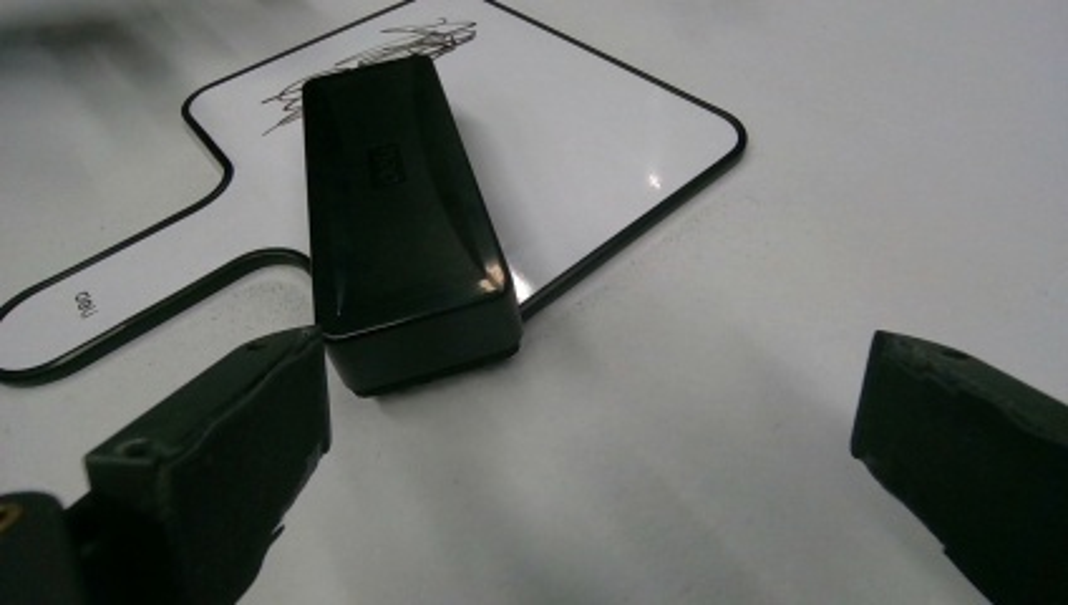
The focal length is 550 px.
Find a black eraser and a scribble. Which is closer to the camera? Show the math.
Black eraser: at (416, 308), depth ≈ 12.9 cm
Scribble: at (434, 39), depth ≈ 26.7 cm
Compare the depths: 12.9 < 26.7
Answer: black eraser
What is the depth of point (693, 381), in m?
0.147
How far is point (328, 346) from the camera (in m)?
0.130
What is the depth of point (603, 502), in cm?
13.0
